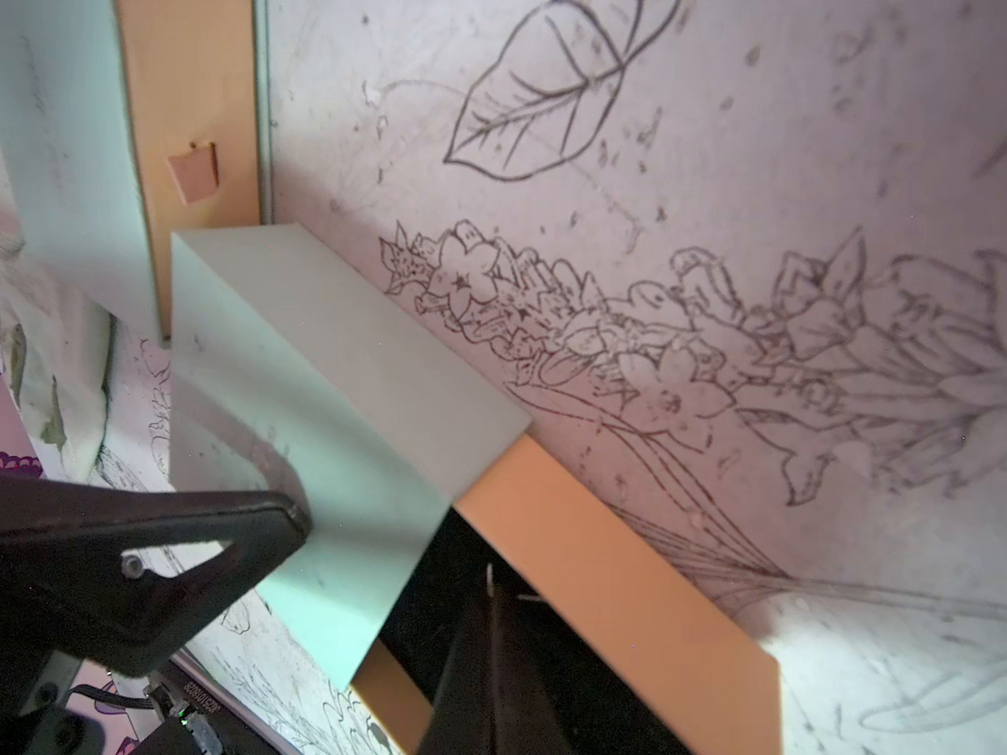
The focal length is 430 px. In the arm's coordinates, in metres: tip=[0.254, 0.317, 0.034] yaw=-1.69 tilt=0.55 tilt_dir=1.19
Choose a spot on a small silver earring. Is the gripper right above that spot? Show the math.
Small silver earring: at (489, 577)
Where the gripper would land: (541, 539)
Gap right in the picture: about -0.002 m
Gap up in the picture: about 0.008 m, after correcting for the viewing angle (in raw pixels, the point is below the landing spot)
Picture right, in the arm's axes = (cos(yaw), sin(yaw)) = (cos(-1.69), sin(-1.69)) = (-0.119, -0.993)
Picture up, in the arm's axes = (-sin(yaw), cos(yaw)) = (0.993, -0.119)
Move = gap right * picture right + gap up * picture up = -0.002 * (-0.119, -0.993) + 0.008 * (0.993, -0.119) = (0.008, 0.001) m
New position = tip + move = (0.254, 0.317) + (0.008, 0.001) = (0.262, 0.318) m
Length of the move = sqrt(0.008^2 + 0.001^2) = 0.008 m
Lined up (within 0.02 m)? 0.008 < 0.02, so yes
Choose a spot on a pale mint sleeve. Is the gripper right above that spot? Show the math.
Pale mint sleeve: at (322, 366)
Where the gripper would land: (541, 539)
Gap right in the picture: about -0.036 m
Gap up in the picture: about 0.051 m
Picture right, in the arm's axes = (cos(yaw), sin(yaw)) = (cos(-1.69), sin(-1.69)) = (-0.119, -0.993)
Picture up, in the arm's axes = (-sin(yaw), cos(yaw)) = (0.993, -0.119)
Move = gap right * picture right + gap up * picture up = -0.036 * (-0.119, -0.993) + 0.051 * (0.993, -0.119) = (0.055, 0.030) m
New position = tip + move = (0.254, 0.317) + (0.055, 0.030) = (0.309, 0.347) m
Length of the move = sqrt(0.055^2 + 0.030^2) = 0.063 m
Lined up (within 0.02 m)? 0.063 >= 0.02, so no
